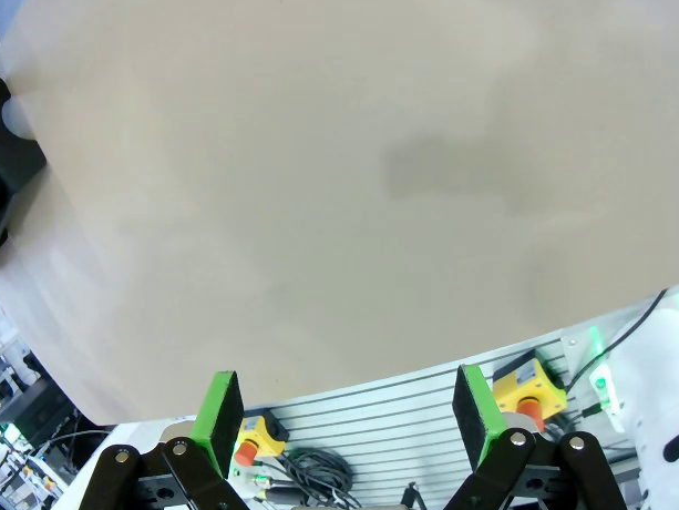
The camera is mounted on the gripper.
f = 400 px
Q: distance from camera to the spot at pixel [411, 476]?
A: 67.4 cm
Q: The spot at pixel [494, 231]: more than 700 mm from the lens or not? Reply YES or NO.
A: NO
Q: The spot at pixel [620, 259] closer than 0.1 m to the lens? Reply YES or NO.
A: NO
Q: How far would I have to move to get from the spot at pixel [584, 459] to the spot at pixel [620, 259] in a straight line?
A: 25.8 cm
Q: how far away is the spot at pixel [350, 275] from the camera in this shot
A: 34.5 cm
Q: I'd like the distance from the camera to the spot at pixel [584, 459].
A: 7.4 cm
